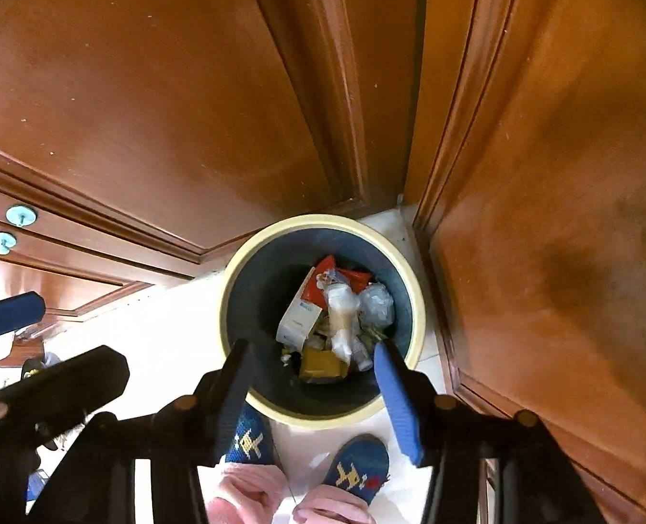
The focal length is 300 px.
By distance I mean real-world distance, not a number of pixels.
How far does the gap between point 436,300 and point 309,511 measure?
416 mm

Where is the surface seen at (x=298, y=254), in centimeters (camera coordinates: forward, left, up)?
(40.9, 3.5, 1.0)

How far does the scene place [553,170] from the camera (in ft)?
0.322

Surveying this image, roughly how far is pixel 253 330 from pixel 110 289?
0.331 metres

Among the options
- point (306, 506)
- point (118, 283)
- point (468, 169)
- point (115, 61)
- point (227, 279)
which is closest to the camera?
point (115, 61)

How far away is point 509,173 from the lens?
0.458ft

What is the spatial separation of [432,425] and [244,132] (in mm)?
241

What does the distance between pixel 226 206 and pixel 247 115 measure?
160 mm

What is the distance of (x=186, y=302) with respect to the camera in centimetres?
60.1

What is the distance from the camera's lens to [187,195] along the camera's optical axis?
29.1cm

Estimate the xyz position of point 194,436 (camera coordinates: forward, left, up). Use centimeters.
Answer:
(6.2, 3.4, -4.6)

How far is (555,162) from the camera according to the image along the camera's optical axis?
9.5cm

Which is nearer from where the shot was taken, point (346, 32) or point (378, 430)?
point (346, 32)

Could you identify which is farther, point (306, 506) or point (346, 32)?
point (306, 506)

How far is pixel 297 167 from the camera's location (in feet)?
1.010

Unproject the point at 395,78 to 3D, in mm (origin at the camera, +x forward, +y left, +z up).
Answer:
(197, -60, 147)

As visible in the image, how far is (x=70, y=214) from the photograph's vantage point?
218 millimetres

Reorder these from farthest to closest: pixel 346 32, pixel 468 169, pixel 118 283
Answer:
pixel 118 283 > pixel 468 169 > pixel 346 32

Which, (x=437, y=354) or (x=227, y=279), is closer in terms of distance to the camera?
(x=227, y=279)

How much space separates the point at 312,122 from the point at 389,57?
9.2cm

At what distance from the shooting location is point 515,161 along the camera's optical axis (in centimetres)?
12.9

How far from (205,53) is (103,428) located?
0.193 meters

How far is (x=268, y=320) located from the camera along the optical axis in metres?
0.443
